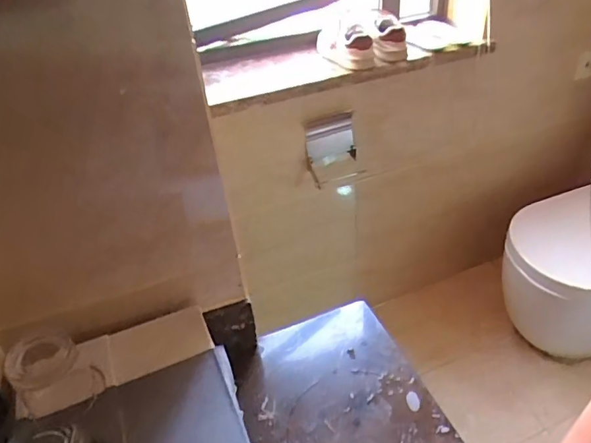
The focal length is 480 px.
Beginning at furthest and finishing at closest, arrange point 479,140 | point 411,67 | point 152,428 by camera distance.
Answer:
point 479,140
point 411,67
point 152,428

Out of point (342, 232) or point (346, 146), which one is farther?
point (342, 232)

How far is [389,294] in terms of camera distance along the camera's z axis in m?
1.548

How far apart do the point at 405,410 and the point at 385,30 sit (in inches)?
29.36

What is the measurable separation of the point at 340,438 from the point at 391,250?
2.863 feet

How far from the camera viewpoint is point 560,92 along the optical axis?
4.240 ft

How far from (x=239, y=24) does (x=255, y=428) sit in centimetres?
77.9

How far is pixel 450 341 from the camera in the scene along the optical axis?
1634 millimetres

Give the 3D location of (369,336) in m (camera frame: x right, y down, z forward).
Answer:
(0.120, 0.186, 0.776)

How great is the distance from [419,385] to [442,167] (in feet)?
2.502

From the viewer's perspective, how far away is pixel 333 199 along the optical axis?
4.103 feet

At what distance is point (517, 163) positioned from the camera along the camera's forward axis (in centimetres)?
140.0

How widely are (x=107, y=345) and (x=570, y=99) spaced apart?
1318mm

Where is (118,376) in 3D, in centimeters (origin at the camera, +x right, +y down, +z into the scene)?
(-21.6, 19.0, 61.0)

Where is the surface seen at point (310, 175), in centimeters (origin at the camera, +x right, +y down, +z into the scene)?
(3.7, -11.1, 117.4)

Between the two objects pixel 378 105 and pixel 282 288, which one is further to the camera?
pixel 282 288

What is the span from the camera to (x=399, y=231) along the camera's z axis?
1.434 meters

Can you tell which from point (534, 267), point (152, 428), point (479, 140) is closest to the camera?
point (152, 428)

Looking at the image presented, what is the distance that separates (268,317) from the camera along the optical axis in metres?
1.490

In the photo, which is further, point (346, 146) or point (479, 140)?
point (479, 140)

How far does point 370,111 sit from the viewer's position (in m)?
1.121

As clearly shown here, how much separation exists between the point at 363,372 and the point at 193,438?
0.927ft

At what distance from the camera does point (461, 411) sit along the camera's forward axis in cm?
131.1
